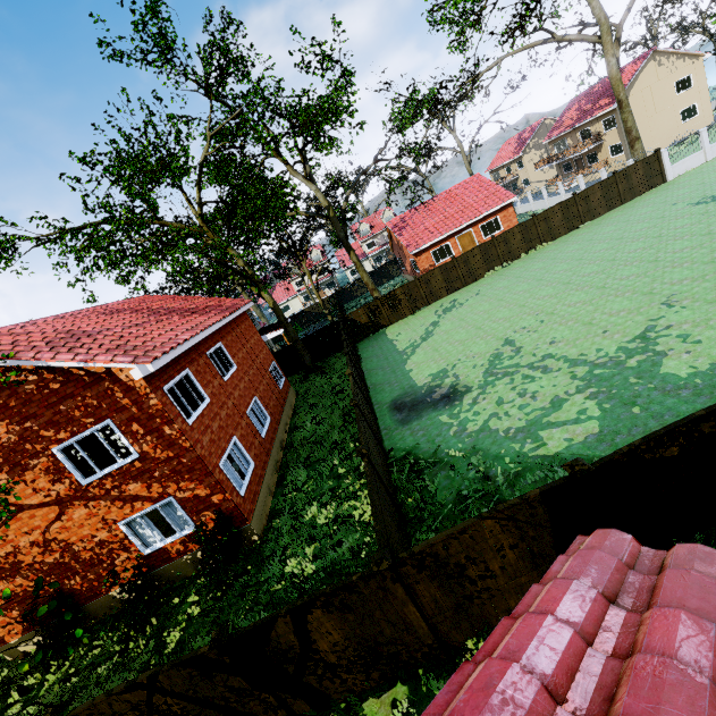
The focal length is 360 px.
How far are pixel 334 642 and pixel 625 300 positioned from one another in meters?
15.7

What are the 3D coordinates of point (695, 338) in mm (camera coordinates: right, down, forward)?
(9891, -566, 10716)

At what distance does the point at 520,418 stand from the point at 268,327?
30049 mm

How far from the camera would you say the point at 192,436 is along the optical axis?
36.4 feet

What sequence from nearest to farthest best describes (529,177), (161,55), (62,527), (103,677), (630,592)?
(630,592) → (103,677) → (62,527) → (161,55) → (529,177)

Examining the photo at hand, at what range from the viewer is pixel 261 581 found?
1030 cm

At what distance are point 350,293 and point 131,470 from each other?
41.9 meters

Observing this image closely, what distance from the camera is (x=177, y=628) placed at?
33.3 ft

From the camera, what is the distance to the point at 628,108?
33.3 metres

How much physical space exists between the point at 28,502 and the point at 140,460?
3.68 m

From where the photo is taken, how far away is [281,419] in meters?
19.4

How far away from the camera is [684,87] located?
3983 cm

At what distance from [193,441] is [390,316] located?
20.0 metres

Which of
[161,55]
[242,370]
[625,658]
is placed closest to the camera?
[625,658]

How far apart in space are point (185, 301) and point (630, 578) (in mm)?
21438

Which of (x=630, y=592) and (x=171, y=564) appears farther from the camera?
(x=171, y=564)

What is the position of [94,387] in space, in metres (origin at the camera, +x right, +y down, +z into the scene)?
(-7.39, 0.83, 10.15)

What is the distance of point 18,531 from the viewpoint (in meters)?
11.2

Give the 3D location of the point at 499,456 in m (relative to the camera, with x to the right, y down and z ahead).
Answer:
(3.98, 2.78, 10.24)

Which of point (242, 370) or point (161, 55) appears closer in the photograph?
point (242, 370)

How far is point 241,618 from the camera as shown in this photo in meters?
9.17

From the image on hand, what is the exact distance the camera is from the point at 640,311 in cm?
1338

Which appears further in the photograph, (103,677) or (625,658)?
(103,677)
